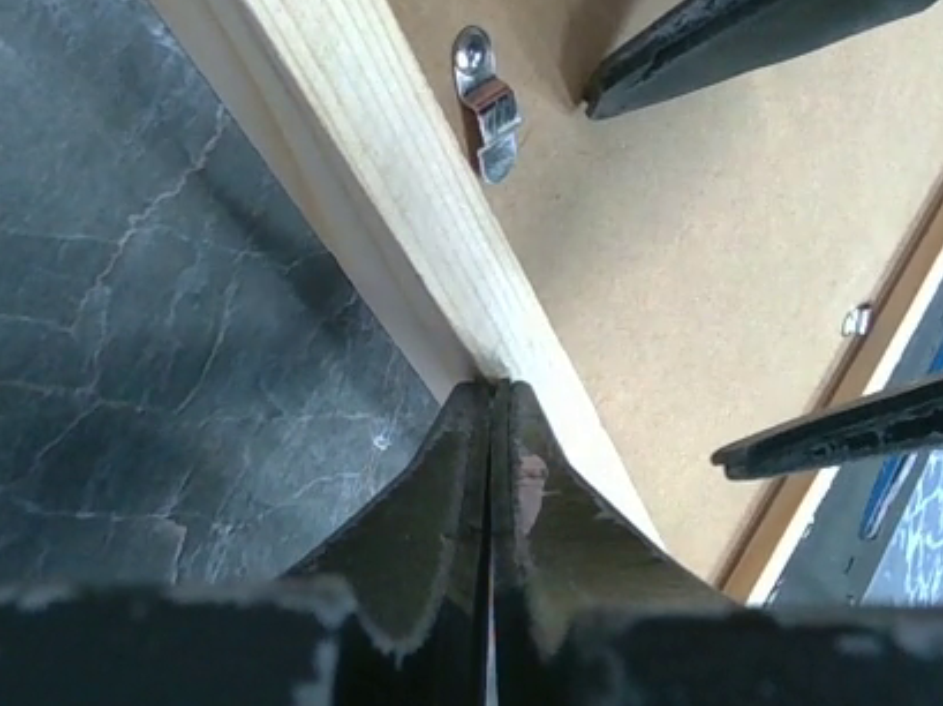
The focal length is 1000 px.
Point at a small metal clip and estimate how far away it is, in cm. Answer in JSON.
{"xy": [489, 102], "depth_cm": 14.0}
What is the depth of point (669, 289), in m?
0.201
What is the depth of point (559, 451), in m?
0.113
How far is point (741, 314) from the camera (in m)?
0.230
